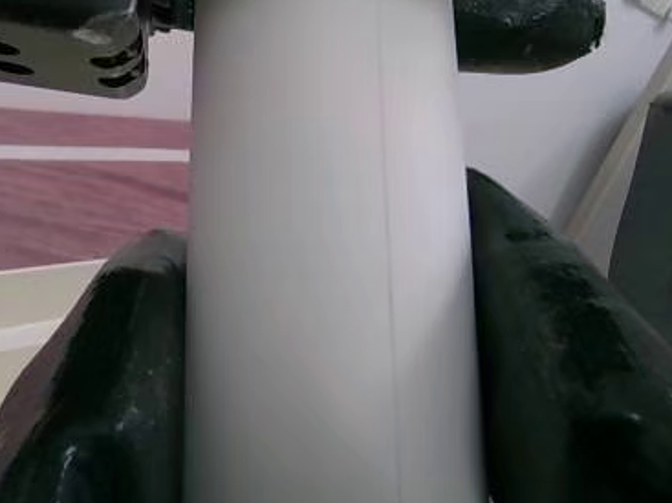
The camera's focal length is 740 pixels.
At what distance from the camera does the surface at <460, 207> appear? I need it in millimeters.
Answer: 79 mm
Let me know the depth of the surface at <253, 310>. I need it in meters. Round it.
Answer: 0.07 m
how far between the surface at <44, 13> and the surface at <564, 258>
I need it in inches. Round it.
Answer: 2 in
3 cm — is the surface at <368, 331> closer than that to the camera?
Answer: no
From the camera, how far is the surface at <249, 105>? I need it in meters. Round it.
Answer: 0.07 m
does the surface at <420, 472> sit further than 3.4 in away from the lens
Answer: no
